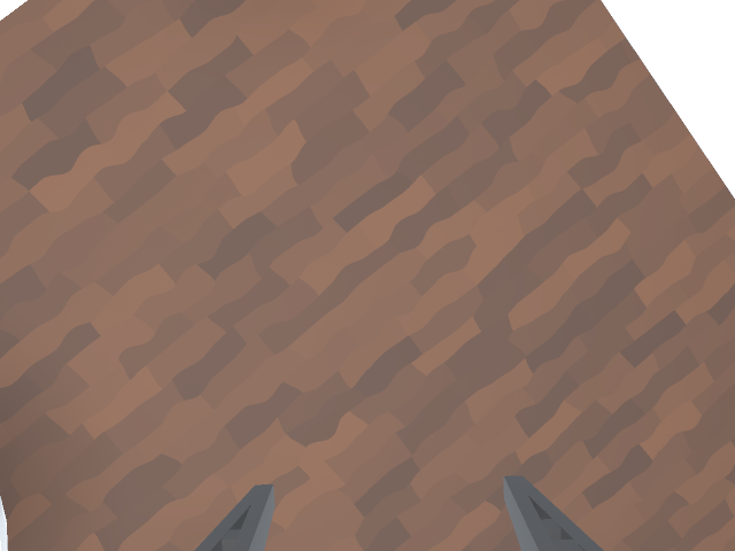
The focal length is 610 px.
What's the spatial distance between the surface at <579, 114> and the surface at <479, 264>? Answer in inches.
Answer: approx 2.8 inches
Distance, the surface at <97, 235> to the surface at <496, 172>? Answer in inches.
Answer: Looks like 5.9 inches.
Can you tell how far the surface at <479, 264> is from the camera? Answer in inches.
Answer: 9.5 inches, roughly.
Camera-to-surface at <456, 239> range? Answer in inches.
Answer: I'd estimate 9.4 inches.
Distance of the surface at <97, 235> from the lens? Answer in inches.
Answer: 8.6 inches.
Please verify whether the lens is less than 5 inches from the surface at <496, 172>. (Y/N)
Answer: N
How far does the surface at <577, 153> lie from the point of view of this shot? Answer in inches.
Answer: Looks like 9.6 inches.
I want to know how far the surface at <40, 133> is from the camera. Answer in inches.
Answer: 8.4 inches from the camera.
